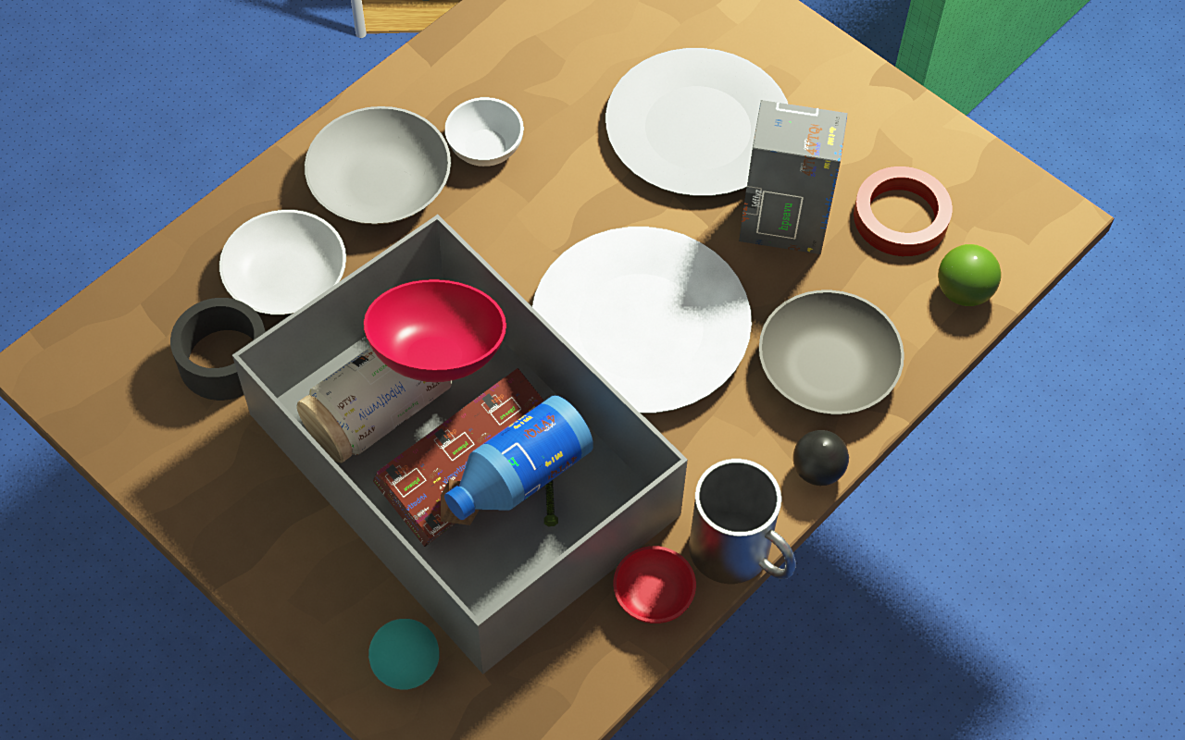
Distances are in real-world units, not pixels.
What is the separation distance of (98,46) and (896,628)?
161.2 cm

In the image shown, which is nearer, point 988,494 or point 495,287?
point 495,287

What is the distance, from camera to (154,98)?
3.001m

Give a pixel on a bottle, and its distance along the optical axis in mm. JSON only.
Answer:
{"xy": [521, 459], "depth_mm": 1750}

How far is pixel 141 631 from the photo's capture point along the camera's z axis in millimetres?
2528

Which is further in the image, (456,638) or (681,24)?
(681,24)

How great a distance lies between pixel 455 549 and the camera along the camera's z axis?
1.839m

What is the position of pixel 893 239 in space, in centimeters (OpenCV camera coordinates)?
(32.9, -14.3, 201.2)

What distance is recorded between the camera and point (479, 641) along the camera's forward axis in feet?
5.595

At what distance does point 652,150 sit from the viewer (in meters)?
2.093

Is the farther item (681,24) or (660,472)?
(681,24)

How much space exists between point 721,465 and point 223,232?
642 mm

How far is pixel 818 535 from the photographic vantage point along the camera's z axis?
261.6cm

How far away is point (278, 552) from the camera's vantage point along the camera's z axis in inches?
72.36

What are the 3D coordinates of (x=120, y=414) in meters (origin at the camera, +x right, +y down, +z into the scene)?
(-0.491, 0.047, 1.915)

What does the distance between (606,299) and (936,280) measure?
1.188 feet

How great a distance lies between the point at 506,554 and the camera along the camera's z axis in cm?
183.7

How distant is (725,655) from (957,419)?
20.29 inches
